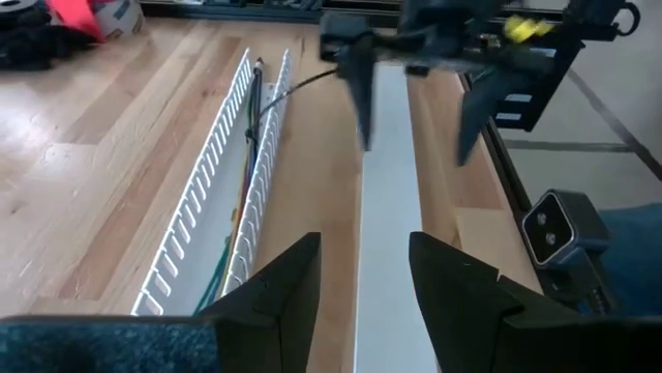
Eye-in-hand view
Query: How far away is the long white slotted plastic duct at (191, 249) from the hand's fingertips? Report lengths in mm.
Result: 194
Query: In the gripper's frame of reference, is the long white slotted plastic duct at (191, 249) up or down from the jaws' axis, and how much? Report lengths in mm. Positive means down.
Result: 77
